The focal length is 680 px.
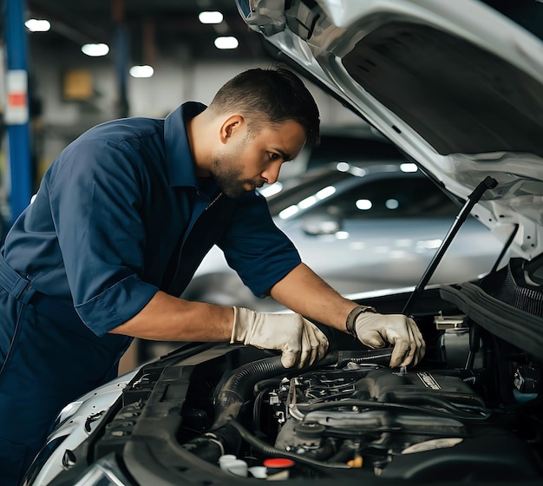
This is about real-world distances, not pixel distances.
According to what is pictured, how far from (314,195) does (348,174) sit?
0.28 meters

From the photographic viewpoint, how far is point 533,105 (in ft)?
4.02

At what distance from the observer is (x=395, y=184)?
432 cm

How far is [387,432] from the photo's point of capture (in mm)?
1180

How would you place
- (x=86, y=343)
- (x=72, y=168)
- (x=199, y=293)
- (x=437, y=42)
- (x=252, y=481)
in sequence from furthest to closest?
(x=199, y=293)
(x=86, y=343)
(x=72, y=168)
(x=437, y=42)
(x=252, y=481)

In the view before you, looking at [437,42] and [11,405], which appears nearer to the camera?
[437,42]

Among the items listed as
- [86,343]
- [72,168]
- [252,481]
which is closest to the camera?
[252,481]

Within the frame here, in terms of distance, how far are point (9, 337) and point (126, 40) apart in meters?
9.26

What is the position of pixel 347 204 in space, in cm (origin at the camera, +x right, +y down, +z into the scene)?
(47, -24, 421)

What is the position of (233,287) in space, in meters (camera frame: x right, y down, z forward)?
(-0.21, 0.25, 3.84)

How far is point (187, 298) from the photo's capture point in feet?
12.7

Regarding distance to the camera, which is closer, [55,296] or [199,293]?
[55,296]

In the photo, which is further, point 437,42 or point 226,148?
point 226,148

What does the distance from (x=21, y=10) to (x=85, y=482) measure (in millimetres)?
3995

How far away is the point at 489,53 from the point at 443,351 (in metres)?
0.90

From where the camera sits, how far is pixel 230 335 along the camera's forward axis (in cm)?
167

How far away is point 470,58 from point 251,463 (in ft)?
2.65

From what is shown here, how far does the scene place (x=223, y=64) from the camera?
13547mm

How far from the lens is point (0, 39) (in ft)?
28.0

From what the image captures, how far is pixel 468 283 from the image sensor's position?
1936 mm

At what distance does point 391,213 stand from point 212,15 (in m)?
7.73

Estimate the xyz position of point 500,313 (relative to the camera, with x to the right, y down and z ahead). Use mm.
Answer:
(510, 158, 1509)

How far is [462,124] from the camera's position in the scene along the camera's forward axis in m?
1.61
